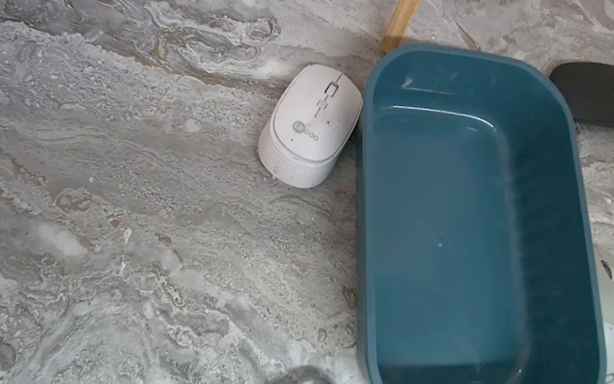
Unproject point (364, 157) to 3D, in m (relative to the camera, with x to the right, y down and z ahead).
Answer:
(0.038, -0.020, 0.270)

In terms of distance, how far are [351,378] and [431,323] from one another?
2.73 inches

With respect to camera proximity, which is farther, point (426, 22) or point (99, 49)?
point (426, 22)

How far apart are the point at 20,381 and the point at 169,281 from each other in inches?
3.80

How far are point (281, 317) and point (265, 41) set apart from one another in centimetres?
20.1

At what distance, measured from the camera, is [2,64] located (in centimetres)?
31.2

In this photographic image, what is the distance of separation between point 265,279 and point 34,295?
0.142 m

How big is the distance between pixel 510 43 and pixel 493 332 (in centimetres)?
24.7

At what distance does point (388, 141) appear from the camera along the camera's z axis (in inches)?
13.43

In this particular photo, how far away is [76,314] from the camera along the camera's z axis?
28.0cm

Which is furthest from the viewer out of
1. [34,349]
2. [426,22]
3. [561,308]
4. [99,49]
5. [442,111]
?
[426,22]

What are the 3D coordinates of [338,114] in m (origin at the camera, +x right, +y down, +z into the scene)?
(0.024, -0.053, 0.313)

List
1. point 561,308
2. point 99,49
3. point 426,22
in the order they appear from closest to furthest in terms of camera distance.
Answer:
1. point 561,308
2. point 99,49
3. point 426,22

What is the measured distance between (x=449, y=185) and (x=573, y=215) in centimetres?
9.1

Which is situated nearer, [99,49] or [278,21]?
[99,49]

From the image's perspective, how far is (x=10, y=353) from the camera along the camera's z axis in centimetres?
27.0

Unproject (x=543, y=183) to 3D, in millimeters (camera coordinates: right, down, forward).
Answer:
(183, -6, 317)

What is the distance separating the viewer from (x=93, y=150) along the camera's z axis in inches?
12.06

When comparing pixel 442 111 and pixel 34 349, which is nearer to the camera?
pixel 34 349

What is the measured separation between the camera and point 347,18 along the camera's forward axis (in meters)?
0.365

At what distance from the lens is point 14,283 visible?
280 mm

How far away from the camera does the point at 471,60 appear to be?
0.996 feet

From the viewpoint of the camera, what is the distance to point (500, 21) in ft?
1.291
